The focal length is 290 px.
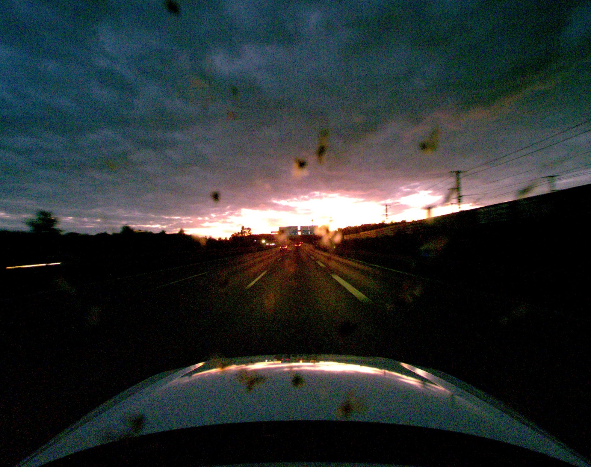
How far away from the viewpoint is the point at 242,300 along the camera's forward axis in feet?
26.0

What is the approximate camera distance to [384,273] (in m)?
14.3

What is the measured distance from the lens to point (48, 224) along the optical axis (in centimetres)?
4467

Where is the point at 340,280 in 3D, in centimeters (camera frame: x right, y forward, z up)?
(187, 1199, -194)

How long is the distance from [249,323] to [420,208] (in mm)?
13810

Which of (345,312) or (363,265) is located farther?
(363,265)

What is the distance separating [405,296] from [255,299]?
13.8 ft

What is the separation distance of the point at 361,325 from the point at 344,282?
5874 millimetres

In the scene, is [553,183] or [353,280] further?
[553,183]

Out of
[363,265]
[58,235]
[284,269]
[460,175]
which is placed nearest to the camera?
[284,269]

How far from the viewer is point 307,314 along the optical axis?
6112 mm

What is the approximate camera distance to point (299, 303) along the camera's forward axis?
7.38 metres

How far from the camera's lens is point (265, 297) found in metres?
8.34

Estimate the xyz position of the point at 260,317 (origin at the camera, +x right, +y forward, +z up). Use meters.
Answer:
(-0.73, 6.01, -1.74)

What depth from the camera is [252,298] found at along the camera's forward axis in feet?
26.9

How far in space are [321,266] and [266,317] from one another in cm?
1328

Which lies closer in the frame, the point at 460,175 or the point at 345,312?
the point at 345,312

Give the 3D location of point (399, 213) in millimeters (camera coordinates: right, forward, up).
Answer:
(5994, 16810, 1117)

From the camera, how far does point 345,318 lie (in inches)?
227

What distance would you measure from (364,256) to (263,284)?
18168 mm

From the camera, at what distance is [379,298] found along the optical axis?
7.95 metres

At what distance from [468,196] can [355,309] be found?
2286 inches

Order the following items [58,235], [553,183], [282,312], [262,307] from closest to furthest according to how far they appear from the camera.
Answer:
[282,312]
[262,307]
[58,235]
[553,183]
